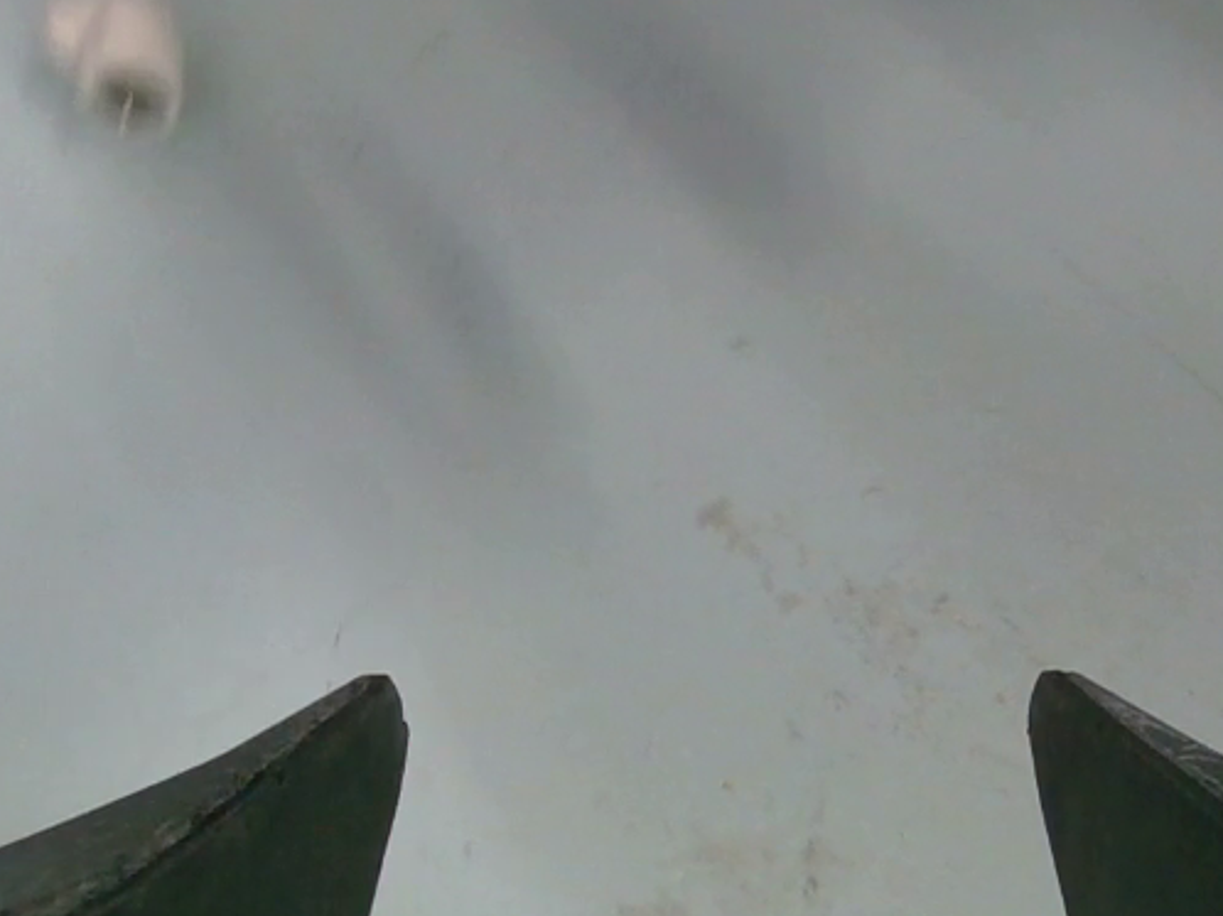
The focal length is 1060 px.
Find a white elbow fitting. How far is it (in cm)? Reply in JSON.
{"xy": [116, 50], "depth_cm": 42.0}
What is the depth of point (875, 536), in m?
0.37
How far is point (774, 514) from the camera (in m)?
0.37
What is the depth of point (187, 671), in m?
0.36
